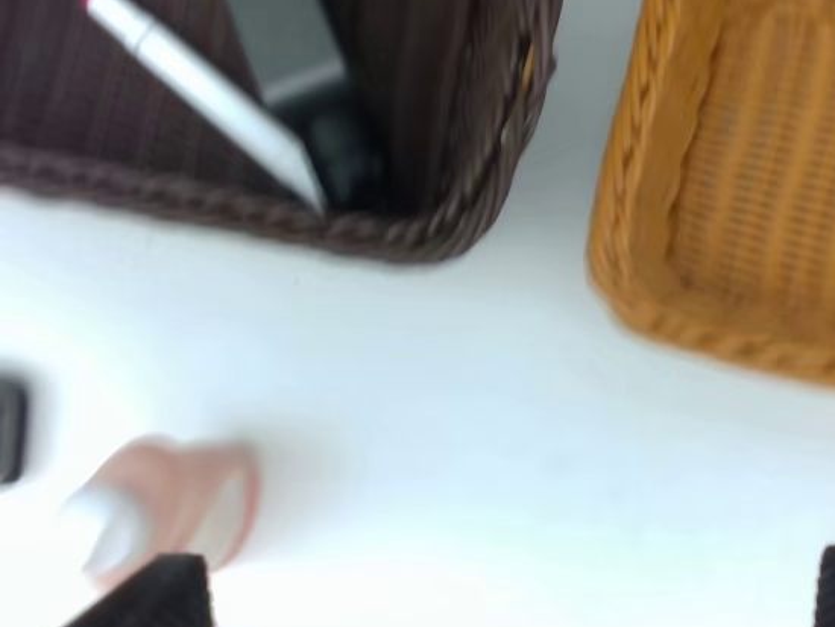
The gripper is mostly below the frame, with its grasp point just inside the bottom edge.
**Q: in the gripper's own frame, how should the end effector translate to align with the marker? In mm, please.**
118 left and 32 up

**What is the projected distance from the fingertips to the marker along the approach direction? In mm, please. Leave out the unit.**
298

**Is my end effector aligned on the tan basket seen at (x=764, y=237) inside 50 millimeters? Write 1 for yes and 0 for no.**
0

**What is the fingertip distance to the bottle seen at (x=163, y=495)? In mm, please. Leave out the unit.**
206

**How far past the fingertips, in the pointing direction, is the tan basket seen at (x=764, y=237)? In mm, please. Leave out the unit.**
268

